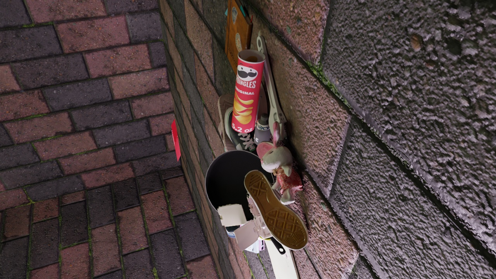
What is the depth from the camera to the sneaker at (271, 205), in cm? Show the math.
Edges: (244, 177), (304, 247)
True size across the line of sight ≈ 24.8 cm
Size in the image = √((304 − 244)² + (247 − 177)²) = 92 px
Focal length ≈ 360 px
Distance from the camera = focal length × true size ÷ size in the image = 360 × 24.8 ÷ 92 = 97.0 cm
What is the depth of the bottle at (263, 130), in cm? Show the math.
Edges: (262, 113), (265, 141)
True size across the line of sight ≈ 7.9 cm
Size in the image = √((265 − 262)² + (141 − 113)²) = 28 px
Distance from the camera = focal length × true size ÷ size in the image = 360 × 7.9 ÷ 28 = 101.6 cm
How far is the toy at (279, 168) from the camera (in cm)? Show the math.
Edges: (276, 121), (288, 204)
True size across the line of sight ≈ 21.2 cm
Size in the image = √((288 − 276)² + (204 − 121)²) = 84 px
Distance from the camera = focal length × true size ÷ size in the image = 360 × 21.2 ÷ 84 = 90.9 cm
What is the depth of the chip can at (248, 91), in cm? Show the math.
Edges: (252, 49), (244, 133)
True size across the line of sight ≈ 22.4 cm
Size in the image = √((252 − 244)² + (133 − 49)²) = 84 px
Distance from the camera = focal length × true size ÷ size in the image = 360 × 22.4 ÷ 84 = 96.0 cm
